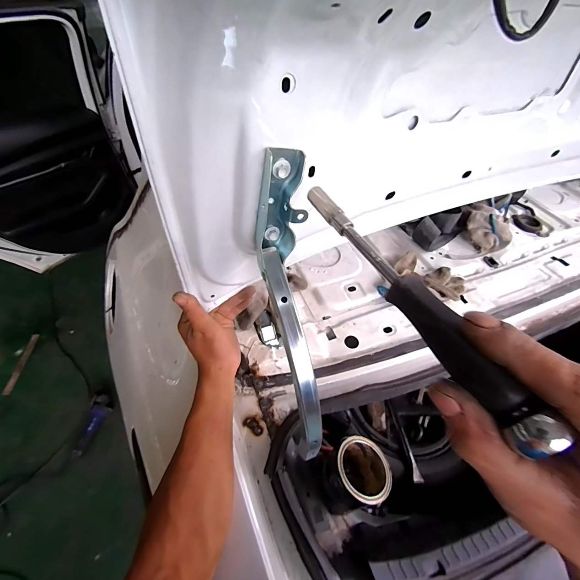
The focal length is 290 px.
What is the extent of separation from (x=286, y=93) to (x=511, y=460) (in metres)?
0.265

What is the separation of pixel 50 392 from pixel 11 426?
0.200 meters

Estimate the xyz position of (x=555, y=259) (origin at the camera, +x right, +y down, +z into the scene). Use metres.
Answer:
(0.615, -0.070, 0.664)

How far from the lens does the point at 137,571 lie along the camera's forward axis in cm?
29.9

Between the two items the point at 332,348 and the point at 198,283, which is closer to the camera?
the point at 198,283

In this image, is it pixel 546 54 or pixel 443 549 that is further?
pixel 443 549

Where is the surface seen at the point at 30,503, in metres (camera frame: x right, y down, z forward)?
(-1.095, 0.901, 1.211)

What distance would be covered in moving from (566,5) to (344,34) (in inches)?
13.88

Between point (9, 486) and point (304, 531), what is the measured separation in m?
1.644

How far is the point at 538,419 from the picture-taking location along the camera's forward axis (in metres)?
0.120

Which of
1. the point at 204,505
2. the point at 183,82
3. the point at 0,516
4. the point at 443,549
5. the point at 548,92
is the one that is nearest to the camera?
the point at 183,82

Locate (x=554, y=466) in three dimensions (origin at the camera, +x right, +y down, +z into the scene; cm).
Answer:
(11.7, 7.8, 12.7)

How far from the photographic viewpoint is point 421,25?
0.271m

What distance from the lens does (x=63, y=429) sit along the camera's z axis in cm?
141.9

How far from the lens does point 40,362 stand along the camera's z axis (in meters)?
1.596

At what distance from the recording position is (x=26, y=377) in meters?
1.545

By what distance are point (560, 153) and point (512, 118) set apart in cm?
15.4

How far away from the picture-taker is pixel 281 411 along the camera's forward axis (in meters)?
0.449

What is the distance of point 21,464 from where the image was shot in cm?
133.1

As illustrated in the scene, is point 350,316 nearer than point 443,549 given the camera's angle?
Yes

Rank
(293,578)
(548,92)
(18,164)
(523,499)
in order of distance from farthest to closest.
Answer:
(18,164) > (548,92) > (293,578) > (523,499)

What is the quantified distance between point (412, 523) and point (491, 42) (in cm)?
104.5

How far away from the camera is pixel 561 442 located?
4.49 inches
